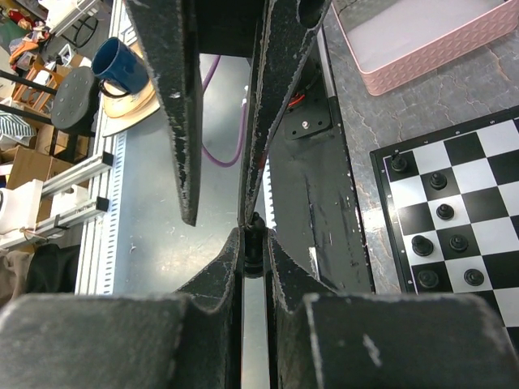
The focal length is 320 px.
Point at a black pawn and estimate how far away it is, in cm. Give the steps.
Pixel: (422, 246)
Endpoints: (412, 245), (433, 245)
Size in pixels = 433 - 412 = 21 px
True size ~ 2.0 cm
Depth = focal length * true size / size in pixels = 320 * 2.0 / 21 = 30.5 cm
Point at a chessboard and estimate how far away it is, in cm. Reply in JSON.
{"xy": [448, 182], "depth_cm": 33.0}
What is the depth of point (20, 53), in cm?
342.0
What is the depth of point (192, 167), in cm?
11.1
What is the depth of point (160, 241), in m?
0.555
